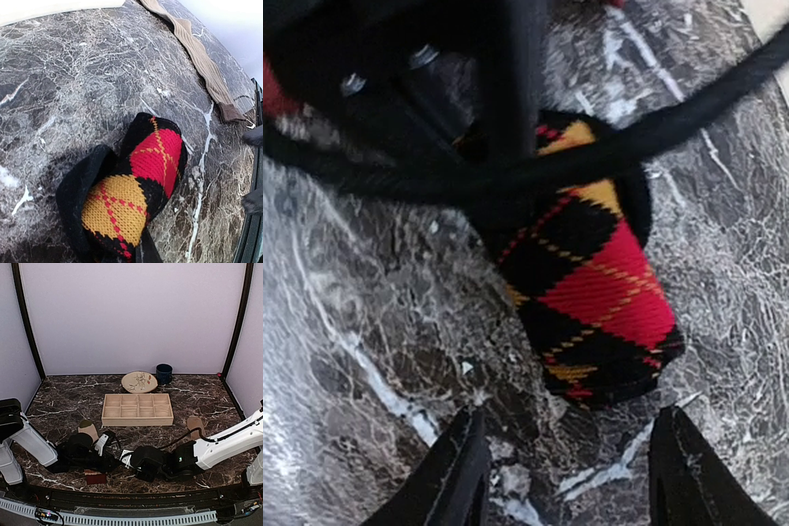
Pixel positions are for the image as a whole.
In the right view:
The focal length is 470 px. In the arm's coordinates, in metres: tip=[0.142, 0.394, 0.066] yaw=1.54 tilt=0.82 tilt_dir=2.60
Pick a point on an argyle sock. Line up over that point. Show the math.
Argyle sock: at (586, 282)
Where the gripper would land: (486, 393)
Offset right in the image ~ 0.019 m
Offset up in the image ~ 0.037 m
Image right, in the arm's axes = (cos(yaw), sin(yaw)) = (cos(1.54), sin(1.54)) = (0.031, 1.000)
Image up, in the arm's axes = (-sin(yaw), cos(yaw)) = (-1.000, 0.031)
Move = offset right * image right + offset up * image up = 0.019 * (0.031, 1.000) + 0.037 * (-1.000, 0.031) = (-0.036, 0.020) m
Goal = tip + move = (0.142, 0.394) + (-0.036, 0.020) = (0.106, 0.414) m
Distance to move = sqrt((-0.036)**2 + 0.020**2) = 0.041 m
Lined up before moving (within 0.02 m)? 0.041 >= 0.02, so no
